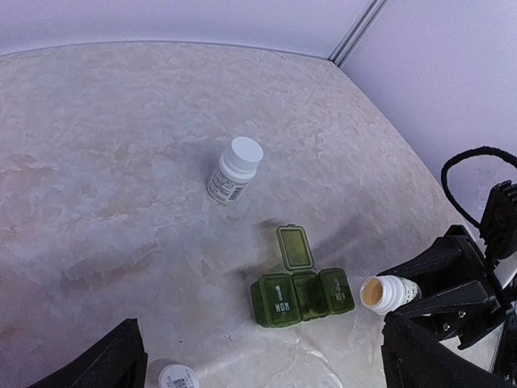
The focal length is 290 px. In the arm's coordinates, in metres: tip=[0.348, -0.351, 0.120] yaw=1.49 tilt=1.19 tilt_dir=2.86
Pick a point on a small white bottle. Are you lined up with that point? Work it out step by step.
Small white bottle: at (236, 169)
Where the gripper would land if it went straight down: (194, 361)
Gap right in the image ≈ 0.009 m
Gap up in the image ≈ 0.142 m
Image right, in the arm's axes = (cos(yaw), sin(yaw)) = (cos(1.49), sin(1.49)) = (0.081, 0.997)
Image up, in the arm's axes = (-sin(yaw), cos(yaw)) = (-0.997, 0.081)
Move = gap right × image right + gap up × image up = 0.009 × (0.081, 0.997) + 0.142 × (-0.997, 0.081) = (-0.141, 0.020) m
Target = tip + move = (0.348, -0.351) + (-0.141, 0.020) = (0.207, -0.331) m
Distance to move = √((-0.141)² + 0.020²) = 0.142 m
Lined up (within 0.02 m)? 0.142 ≥ 0.02, so no
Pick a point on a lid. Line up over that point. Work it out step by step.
Lid: at (296, 255)
Where the gripper would land if it went straight down: (194, 361)
Gap right in the image ≈ 0.075 m
Gap up in the image ≈ 0.091 m
Image right, in the arm's axes = (cos(yaw), sin(yaw)) = (cos(1.49), sin(1.49)) = (0.081, 0.997)
Image up, in the arm's axes = (-sin(yaw), cos(yaw)) = (-0.997, 0.081)
Move = gap right × image right + gap up × image up = 0.075 × (0.081, 0.997) + 0.091 × (-0.997, 0.081) = (-0.085, 0.082) m
Target = tip + move = (0.348, -0.351) + (-0.085, 0.082) = (0.263, -0.269) m
Distance to move = √((-0.085)² + 0.082²) = 0.118 m
Lined up already (within 0.02 m)? 0.118 ≥ 0.02, so no
